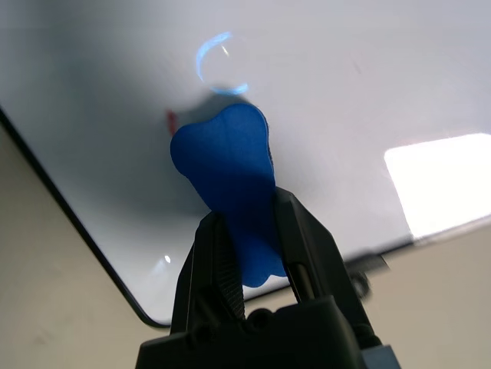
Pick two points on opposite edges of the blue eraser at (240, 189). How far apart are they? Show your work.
Actual span ≈ 7.5 cm
Edge pixels: (210, 120), (279, 276)
Span in pixels = sqrt((279 - 210)^2 + (276 - 120)^2) = 171 px
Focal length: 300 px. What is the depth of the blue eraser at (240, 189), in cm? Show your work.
Distance = focal length * actual span / span in pixels = 300 * 7.5 / 171 = 13.2 cm
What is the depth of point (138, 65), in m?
0.130
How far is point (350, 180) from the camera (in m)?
0.158
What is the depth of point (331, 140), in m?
0.147
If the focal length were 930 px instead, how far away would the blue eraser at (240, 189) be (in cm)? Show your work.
Distance = focal length * actual span / span in pixels = 930 * 7.5 / 171 = 40.8 cm
